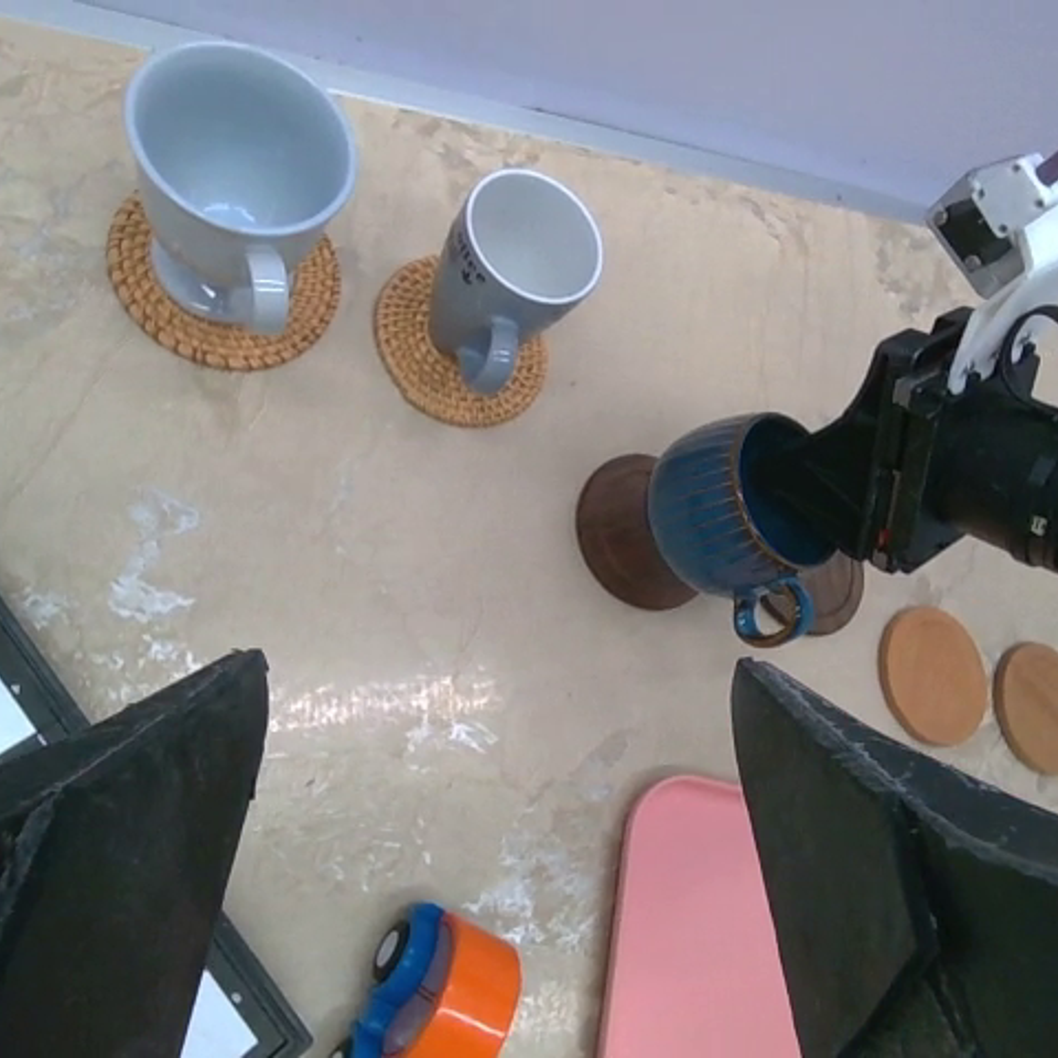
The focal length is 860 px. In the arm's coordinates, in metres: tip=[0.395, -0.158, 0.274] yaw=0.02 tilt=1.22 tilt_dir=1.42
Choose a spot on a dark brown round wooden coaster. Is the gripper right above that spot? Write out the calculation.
Dark brown round wooden coaster: at (622, 556)
Spot straight below the gripper: (271, 775)
Error right in the image ≈ 0.169 m
Error up in the image ≈ 0.118 m
Image right, in the arm's axes = (cos(yaw), sin(yaw)) = (cos(0.02), sin(0.02)) = (1.000, 0.020)
Image up, in the arm's axes = (-sin(yaw), cos(yaw)) = (-0.020, 1.000)
Move = error right · image right + error up · image up = 0.169 · (1.000, 0.020) + 0.118 · (-0.020, 1.000) = (0.167, 0.121) m
New position = tip + move = (0.395, -0.158) + (0.167, 0.121) = (0.562, -0.037) m
Distance to move = √(0.167² + 0.121²) = 0.206 m
Lined up (within 0.02 m)? 0.206 ≥ 0.02, so no
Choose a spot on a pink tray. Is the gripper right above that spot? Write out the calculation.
Pink tray: at (695, 986)
Spot straight below the gripper: (271, 775)
Error right in the image ≈ 0.215 m
Error up in the image ≈ -0.096 m
Image right, in the arm's axes = (cos(yaw), sin(yaw)) = (cos(0.02), sin(0.02)) = (1.000, 0.020)
Image up, in the arm's axes = (-sin(yaw), cos(yaw)) = (-0.020, 1.000)
Move = error right · image right + error up · image up = 0.215 · (1.000, 0.020) + (-0.096) · (-0.020, 1.000) = (0.217, -0.092) m
New position = tip + move = (0.395, -0.158) + (0.217, -0.092) = (0.612, -0.250) m
Distance to move = √(0.217² + (-0.092)²) = 0.236 m
Lined up (within 0.02 m)? 0.236 ≥ 0.02, so no
